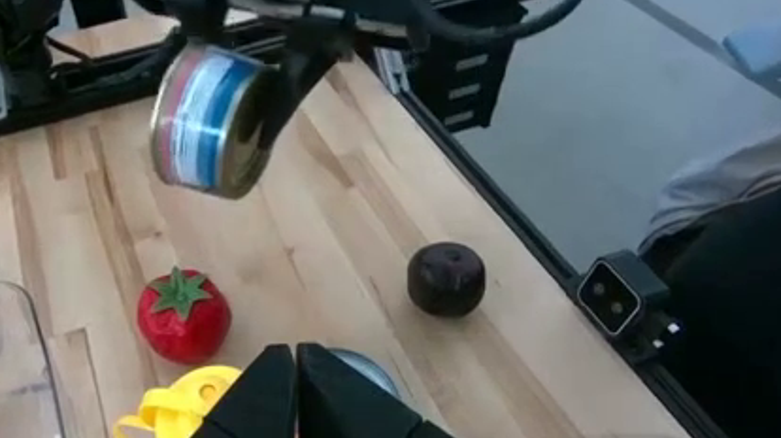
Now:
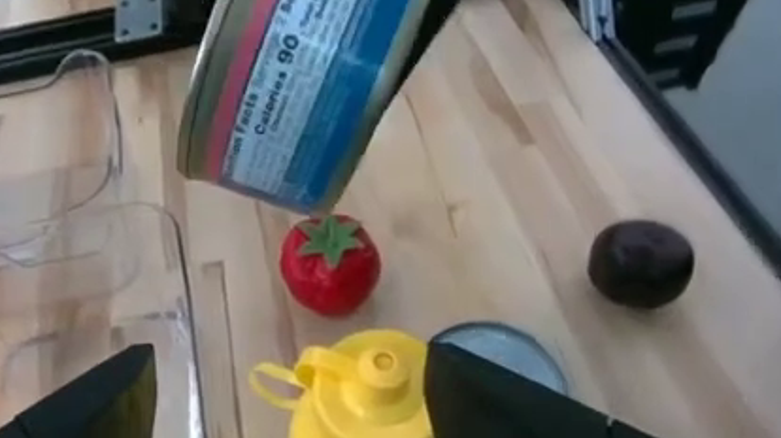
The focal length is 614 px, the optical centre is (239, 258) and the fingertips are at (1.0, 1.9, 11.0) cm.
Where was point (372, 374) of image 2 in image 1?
[199, 405]
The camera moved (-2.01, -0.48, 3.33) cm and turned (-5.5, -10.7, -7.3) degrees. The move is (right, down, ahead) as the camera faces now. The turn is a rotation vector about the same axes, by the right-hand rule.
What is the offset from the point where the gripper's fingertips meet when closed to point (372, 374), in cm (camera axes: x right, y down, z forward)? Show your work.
Match in image 1: (199, 405)
Lens distortion: small
Corrected for the turn = (199, 405) rotated by (5.5, 10.7, 7.3) degrees = (299, 345)
Disparity in x = 299 - 372 = -73 px
Pixels from centre = 299 - 239 = 60 px
Depth = (focal length × move right - pixels from centre × move ahead) / disparity = (614 × (-2.01) - 60 × 3.33) / (-73) = (-1234.14 - 199.8) / (-73) = -1433.94 / (-73) = 19.6 cm
Right of the camera = (x - centre x) × depth / focal length = (372 - 239) × 19.6 / 614 = 4.2 cm
Down from the camera = (y - centre y) × depth / focal length = (374 - 258) × 19.6 / 614 = 3.7 cm
Offset = (right, down, depth) - fingertips = (4.2, 3.7, 19.6) - (1.0, 1.9, 11.0) = (3.2, 1.8, 8.6) cm
If I closed now, would that point be between the fingertips? no
